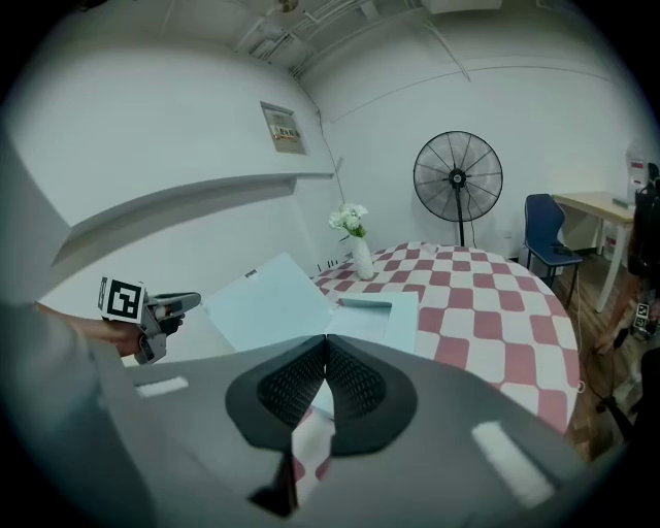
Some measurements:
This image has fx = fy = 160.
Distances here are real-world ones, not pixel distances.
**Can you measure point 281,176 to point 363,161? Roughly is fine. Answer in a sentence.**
The segment joining point 281,176 and point 363,161 has a length of 0.98 m.

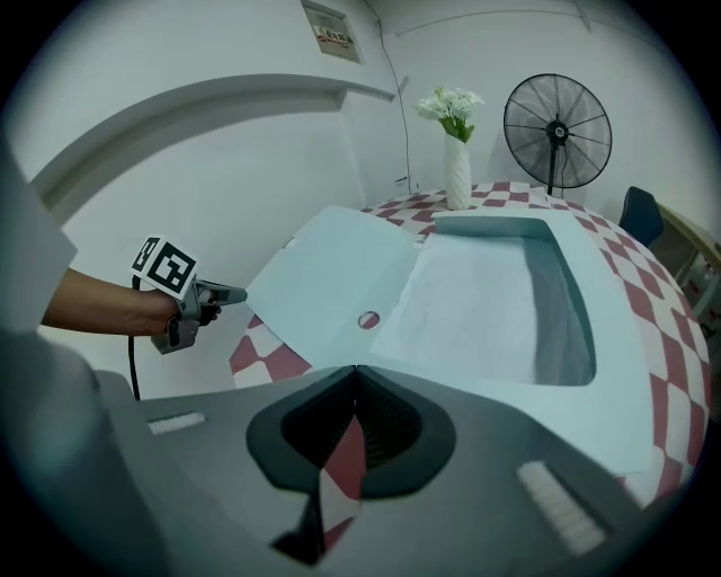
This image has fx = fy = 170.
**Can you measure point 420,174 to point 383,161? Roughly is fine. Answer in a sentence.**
The segment joining point 420,174 and point 383,161 has a length of 0.50 m.

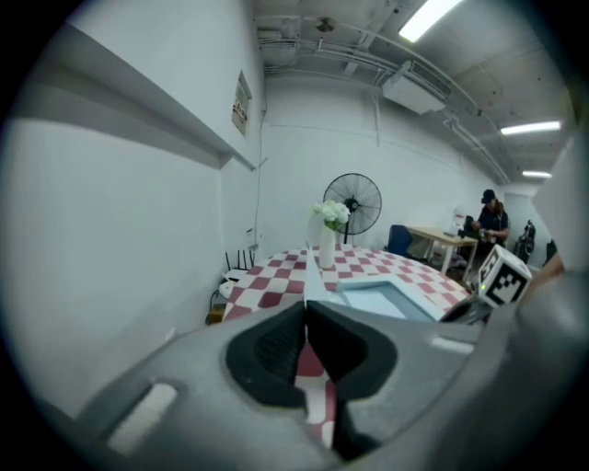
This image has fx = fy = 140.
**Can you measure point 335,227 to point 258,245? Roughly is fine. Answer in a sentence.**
The segment joining point 335,227 and point 258,245 has a length of 1.46 m.

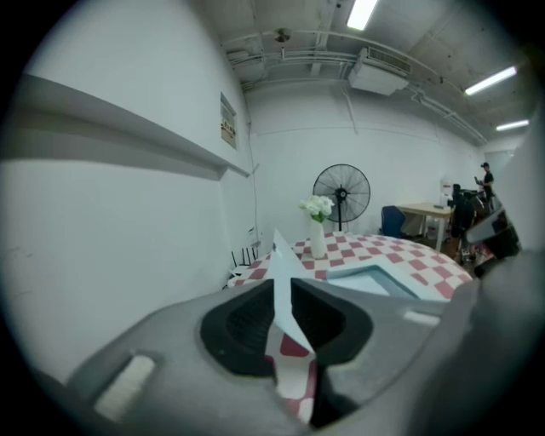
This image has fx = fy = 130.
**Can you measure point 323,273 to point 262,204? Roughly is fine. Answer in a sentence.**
The segment joining point 323,273 and point 262,204 has a length of 1.57 m.

